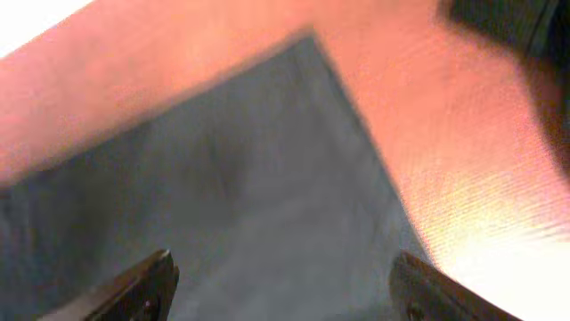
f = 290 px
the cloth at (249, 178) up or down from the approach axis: down
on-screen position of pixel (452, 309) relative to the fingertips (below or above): below
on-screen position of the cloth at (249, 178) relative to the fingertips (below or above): above
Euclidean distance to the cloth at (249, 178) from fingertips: 6.1 inches
